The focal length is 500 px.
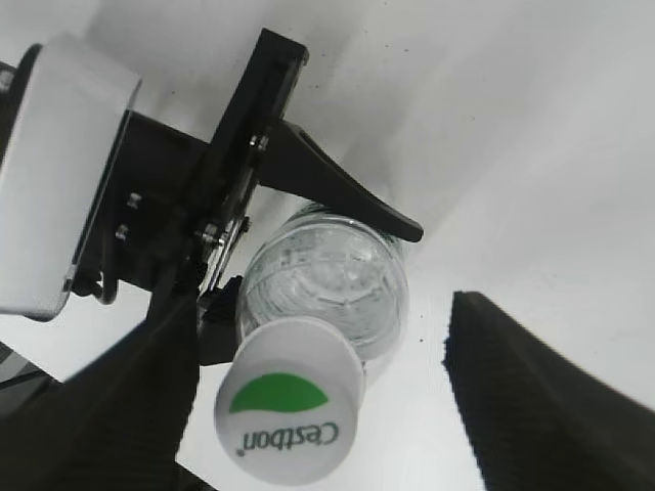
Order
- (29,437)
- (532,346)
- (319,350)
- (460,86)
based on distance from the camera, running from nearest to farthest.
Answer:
(29,437)
(532,346)
(319,350)
(460,86)

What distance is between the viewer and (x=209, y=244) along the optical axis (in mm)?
200

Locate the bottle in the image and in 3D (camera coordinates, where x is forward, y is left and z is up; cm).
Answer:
(325, 271), at (17.4, 0.1, -1.6)

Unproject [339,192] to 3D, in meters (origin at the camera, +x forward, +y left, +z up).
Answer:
(0.207, -0.004, 0.014)

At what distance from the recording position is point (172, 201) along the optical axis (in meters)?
0.188

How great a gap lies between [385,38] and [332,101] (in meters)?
0.044

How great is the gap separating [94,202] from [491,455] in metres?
0.116

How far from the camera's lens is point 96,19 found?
0.300m

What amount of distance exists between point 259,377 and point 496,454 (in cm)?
5.0

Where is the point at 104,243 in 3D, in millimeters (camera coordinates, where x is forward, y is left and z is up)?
(194, 86, -7)

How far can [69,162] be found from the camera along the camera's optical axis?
13.2 centimetres

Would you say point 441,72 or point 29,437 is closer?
point 29,437

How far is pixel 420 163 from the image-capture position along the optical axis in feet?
0.932

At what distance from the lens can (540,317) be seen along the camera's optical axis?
0.288 m

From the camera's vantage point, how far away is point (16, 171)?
0.426ft

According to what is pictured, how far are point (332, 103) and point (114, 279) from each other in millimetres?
150

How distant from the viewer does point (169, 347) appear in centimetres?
10.0

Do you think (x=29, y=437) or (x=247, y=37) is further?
(x=247, y=37)
